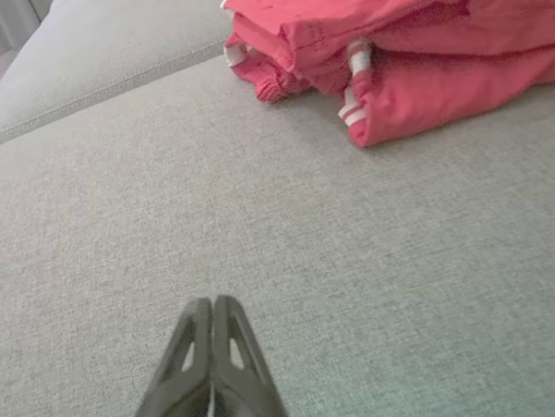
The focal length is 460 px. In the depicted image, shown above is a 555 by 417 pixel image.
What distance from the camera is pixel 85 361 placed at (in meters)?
0.174

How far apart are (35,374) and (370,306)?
141mm

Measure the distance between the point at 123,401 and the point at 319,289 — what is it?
88 mm

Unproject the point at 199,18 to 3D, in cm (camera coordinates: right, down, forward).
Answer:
(-11.8, -27.6, 70.2)

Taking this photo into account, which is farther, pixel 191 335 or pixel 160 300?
pixel 160 300

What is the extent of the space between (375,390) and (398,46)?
0.169 metres

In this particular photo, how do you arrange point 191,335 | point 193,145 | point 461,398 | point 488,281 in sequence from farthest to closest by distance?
point 193,145 > point 488,281 > point 461,398 > point 191,335

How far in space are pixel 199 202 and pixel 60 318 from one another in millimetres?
91

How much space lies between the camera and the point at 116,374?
0.551 ft

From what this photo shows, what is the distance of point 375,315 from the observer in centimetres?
17.1

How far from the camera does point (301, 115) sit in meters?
0.288

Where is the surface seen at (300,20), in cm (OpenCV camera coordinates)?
(1.0, -8.7, 23.0)

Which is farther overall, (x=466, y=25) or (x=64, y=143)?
(x=64, y=143)

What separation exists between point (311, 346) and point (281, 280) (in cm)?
3.4

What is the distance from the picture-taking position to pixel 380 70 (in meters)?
0.253

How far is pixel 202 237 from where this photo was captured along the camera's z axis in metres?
0.217

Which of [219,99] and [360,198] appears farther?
[219,99]

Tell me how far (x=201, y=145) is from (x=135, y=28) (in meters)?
0.541

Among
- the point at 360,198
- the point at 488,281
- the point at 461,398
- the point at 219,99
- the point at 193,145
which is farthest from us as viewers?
the point at 219,99

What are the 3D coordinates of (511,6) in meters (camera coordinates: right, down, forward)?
(0.103, -0.089, 0.232)

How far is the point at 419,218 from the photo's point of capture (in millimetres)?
203

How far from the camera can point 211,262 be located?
20.3 cm

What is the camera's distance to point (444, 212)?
0.203m
